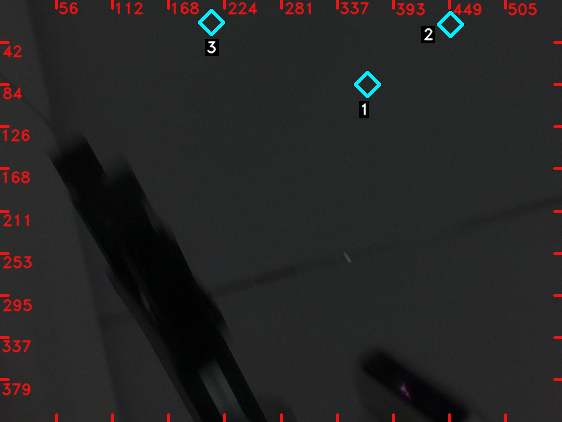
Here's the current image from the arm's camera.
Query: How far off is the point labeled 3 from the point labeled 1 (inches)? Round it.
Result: 6 inches
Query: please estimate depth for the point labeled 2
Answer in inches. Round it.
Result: 30 inches
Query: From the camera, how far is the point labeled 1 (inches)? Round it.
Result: 30 inches
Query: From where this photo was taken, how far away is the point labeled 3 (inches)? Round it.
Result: 30 inches
